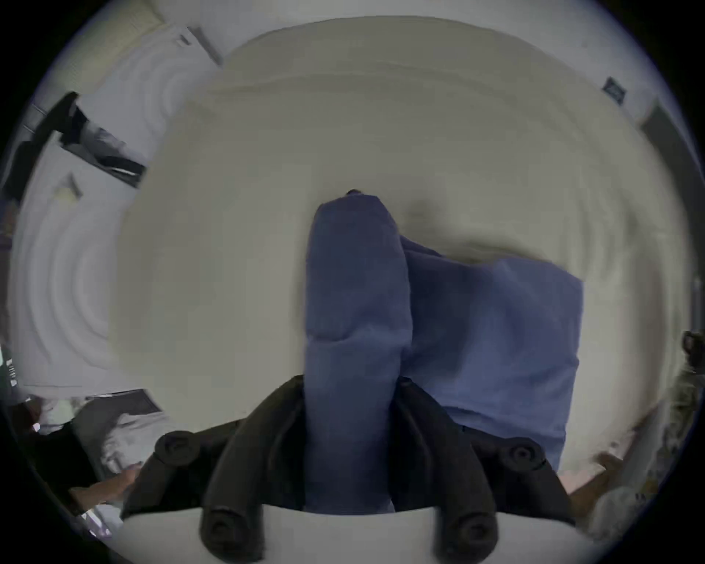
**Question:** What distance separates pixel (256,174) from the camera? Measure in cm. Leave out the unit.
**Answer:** 19.9

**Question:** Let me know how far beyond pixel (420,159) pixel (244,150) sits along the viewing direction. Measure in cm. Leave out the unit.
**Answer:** 5.0

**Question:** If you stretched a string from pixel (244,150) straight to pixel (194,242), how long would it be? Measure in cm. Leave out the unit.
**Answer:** 13.7

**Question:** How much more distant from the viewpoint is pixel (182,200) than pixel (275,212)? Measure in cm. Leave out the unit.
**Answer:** 5.1

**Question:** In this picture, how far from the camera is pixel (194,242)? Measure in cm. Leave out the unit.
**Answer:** 21.7

